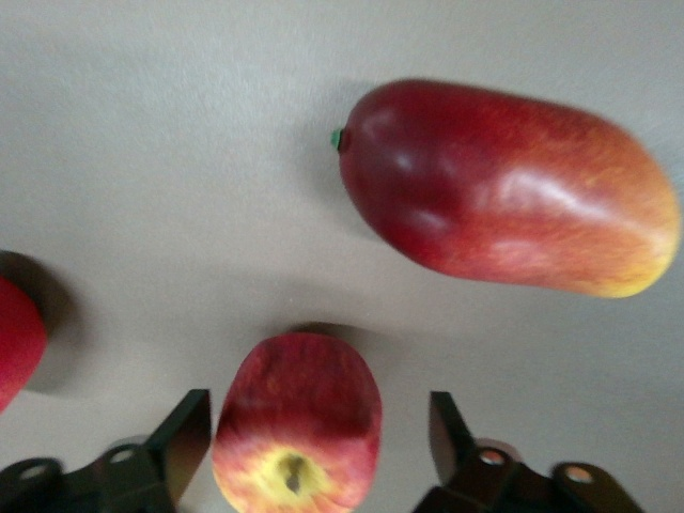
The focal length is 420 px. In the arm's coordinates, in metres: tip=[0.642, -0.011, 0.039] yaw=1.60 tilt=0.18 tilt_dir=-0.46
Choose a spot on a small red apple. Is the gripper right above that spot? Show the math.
Small red apple: at (22, 330)
Where the gripper would land: (319, 417)
Offset right in the image ≈ -0.135 m
Offset up in the image ≈ 0.029 m
Image right, in the arm's axes = (cos(yaw), sin(yaw)) = (cos(1.60), sin(1.60)) = (-0.029, 1.000)
Image up, in the arm's axes = (-sin(yaw), cos(yaw)) = (-1.000, -0.029)
Move = offset right × image right + offset up × image up = -0.135 × (-0.029, 1.000) + 0.029 × (-1.000, -0.029) = (-0.025, -0.136) m
New position = tip + move = (0.642, -0.011) + (-0.025, -0.136) = (0.617, -0.147) m
Length of the move = √((-0.025)² + (-0.136)²) = 0.138 m
Lined up (within 0.02 m)? 0.138 ≥ 0.02, so no
